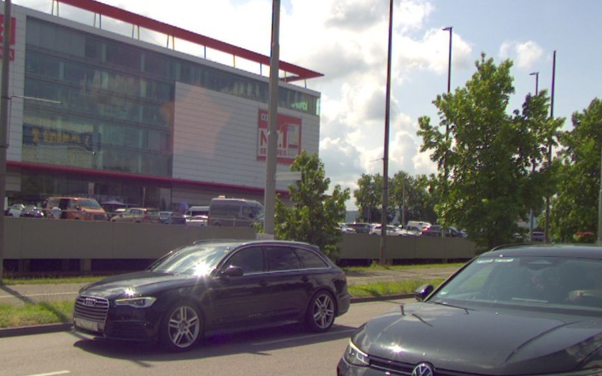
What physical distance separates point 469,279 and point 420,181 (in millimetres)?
30325

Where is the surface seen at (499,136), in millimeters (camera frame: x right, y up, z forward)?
(9436, 2326, 34634)

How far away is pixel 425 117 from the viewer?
36.2 m

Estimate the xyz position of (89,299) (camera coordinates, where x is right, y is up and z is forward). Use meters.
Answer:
(-2.84, -1.44, 8.53)

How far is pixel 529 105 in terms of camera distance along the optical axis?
34939mm

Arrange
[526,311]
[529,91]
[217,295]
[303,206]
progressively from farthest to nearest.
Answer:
[529,91], [303,206], [217,295], [526,311]

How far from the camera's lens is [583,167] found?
49.1 m

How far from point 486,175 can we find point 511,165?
1.18m

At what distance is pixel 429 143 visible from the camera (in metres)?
36.0

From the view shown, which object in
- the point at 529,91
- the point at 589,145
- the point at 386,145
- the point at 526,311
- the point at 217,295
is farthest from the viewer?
the point at 589,145

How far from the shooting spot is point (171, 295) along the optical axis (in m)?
8.37

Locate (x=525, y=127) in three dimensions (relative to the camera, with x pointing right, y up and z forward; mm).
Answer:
(10580, 2731, 34579)

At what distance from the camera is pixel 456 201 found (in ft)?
121

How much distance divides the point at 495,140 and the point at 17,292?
26880mm

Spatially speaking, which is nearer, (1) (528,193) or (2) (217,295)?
(2) (217,295)

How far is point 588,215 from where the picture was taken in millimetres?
46227

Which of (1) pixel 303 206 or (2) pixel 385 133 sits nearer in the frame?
(1) pixel 303 206

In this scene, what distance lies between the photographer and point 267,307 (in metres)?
9.64

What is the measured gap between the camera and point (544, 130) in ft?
121

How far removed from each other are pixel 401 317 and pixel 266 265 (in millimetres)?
5092

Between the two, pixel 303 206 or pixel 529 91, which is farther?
pixel 529 91

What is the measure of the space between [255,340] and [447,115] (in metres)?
29.9

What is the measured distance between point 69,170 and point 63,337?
226 feet
